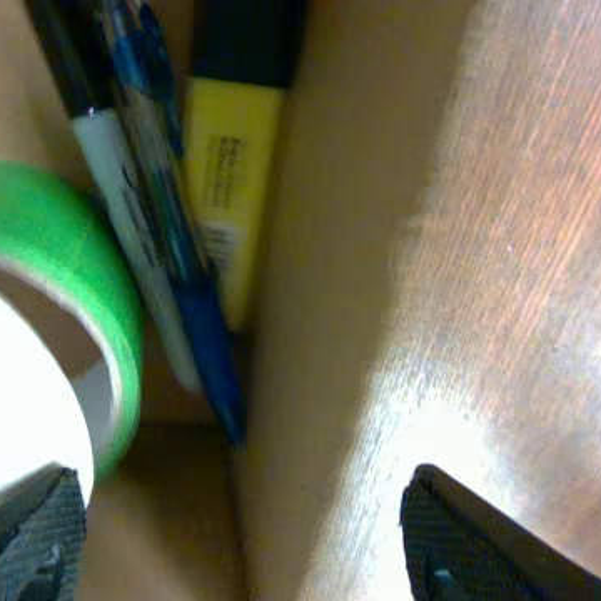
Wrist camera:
Relative to the gripper, where exactly is the yellow label: left/right, above/below, ahead/behind?
A. left: 3mm / down: 54mm / forward: 90mm
B. left: 3mm / up: 54mm / forward: 90mm
Answer:
B. left: 3mm / up: 54mm / forward: 90mm
how far is the green tape roll @ (55, 276) in front of gripper along the direction its pointing
A. 10mm
B. 5mm
C. 40mm
D. 20mm
Answer:
C. 40mm
Estimate the left/right move needed to align the gripper with the pen @ (74, 50).
A. left: 45mm
B. right: 45mm
Answer:
A. left: 45mm
Quick one: lateral offset from the jaws to the green tape roll @ (55, 276)?
A. right: 42mm
B. left: 42mm
Answer:
B. left: 42mm
Along the approach vector, what's the offset from the TCP to the pen @ (74, 50)?
A. 126mm
B. 84mm
Answer:
B. 84mm
What vertical jog, in the gripper's own frame, puts the fingertips in line with the pen @ (74, 50)?
A. down: 69mm
B. up: 69mm
Answer:
B. up: 69mm
